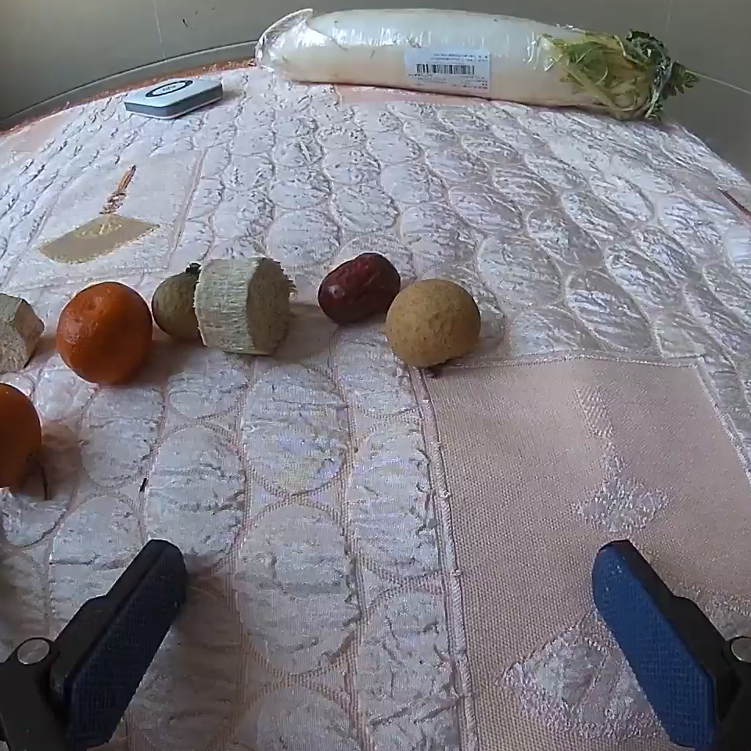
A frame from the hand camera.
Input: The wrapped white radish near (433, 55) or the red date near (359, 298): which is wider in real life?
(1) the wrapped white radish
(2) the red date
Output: (1)
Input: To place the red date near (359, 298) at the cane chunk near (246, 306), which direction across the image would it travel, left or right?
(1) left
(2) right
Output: (1)
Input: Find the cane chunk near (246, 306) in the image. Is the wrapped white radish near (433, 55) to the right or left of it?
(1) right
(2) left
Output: (1)
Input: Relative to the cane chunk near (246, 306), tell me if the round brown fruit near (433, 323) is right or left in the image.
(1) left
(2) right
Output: (2)
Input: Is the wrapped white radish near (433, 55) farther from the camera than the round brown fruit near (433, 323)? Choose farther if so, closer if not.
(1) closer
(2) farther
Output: (2)
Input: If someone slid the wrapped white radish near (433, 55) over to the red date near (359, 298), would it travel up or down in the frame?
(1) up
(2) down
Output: (2)
